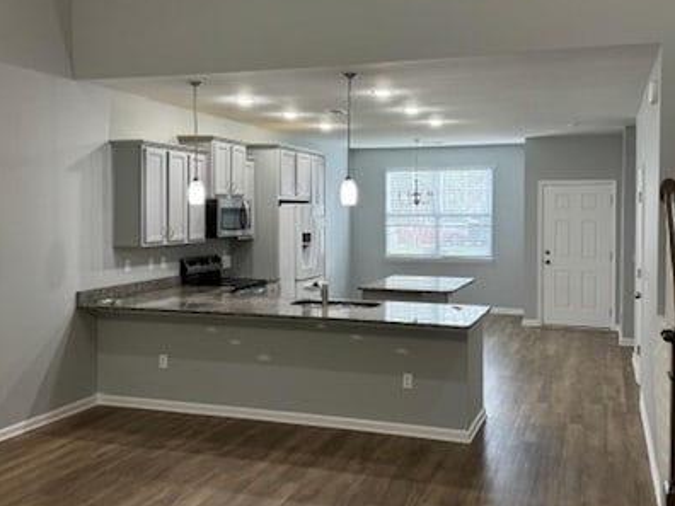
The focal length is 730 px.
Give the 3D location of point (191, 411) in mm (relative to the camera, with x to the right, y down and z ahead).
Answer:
(-1203, 1303, 6042)

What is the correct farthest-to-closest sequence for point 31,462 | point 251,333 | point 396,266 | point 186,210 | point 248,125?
point 396,266
point 248,125
point 186,210
point 251,333
point 31,462

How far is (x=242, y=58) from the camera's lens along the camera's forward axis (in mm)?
5342

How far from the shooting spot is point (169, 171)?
21.9 feet

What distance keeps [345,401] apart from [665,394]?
232cm

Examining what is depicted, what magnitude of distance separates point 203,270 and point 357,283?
5057 millimetres

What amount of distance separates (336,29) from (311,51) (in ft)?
0.79

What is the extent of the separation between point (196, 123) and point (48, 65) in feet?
7.43

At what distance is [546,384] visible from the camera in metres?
7.01

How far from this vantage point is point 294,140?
10.4m

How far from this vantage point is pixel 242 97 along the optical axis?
6.79 metres

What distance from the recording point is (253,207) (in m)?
8.57

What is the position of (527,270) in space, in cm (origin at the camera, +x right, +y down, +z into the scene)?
(265, 23, 1026)

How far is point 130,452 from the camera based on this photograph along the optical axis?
16.6 ft

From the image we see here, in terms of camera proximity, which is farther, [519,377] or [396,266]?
[396,266]

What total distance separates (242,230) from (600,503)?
16.1 feet

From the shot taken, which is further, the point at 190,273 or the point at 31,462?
the point at 190,273

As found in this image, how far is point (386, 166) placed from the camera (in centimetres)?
1214

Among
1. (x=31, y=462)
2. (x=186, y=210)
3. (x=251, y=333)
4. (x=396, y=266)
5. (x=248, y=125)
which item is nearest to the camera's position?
(x=31, y=462)

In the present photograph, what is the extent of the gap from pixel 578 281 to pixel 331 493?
670 centimetres

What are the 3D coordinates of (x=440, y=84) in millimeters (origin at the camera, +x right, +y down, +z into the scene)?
(841, -1381, 5918)

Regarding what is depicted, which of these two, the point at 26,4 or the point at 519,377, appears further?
the point at 519,377

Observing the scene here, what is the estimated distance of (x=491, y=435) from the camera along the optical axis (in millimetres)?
5456
